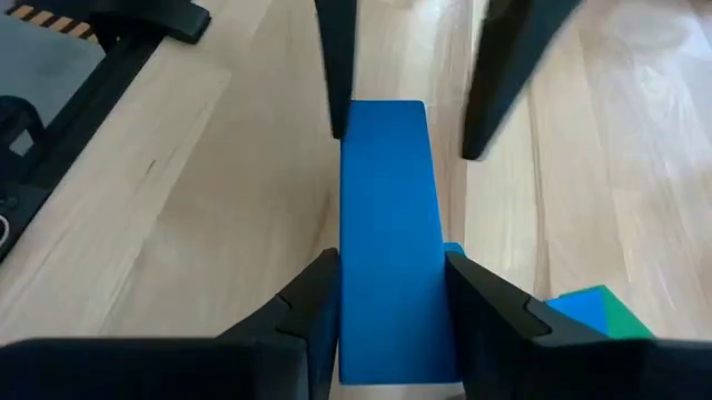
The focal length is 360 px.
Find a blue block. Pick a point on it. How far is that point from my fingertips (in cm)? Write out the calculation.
Where the fingertips would meet: at (394, 263), depth ≈ 10.9 cm
Blue block: at (396, 349), depth ≈ 8.8 cm
Forward = object depth - fingertip depth = 8.8 - 10.9 = -2.1 cm
Right of the fingertips ≈ -0.1 cm
Down from the fingertips ≈ 1.7 cm
Straight-line distance = √(forward² + right² + down²) = √((-2.1)² + (-0.1)² + 1.7²) = 2.7 cm
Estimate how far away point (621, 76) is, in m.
0.28
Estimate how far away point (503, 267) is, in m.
0.18
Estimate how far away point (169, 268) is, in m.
0.15
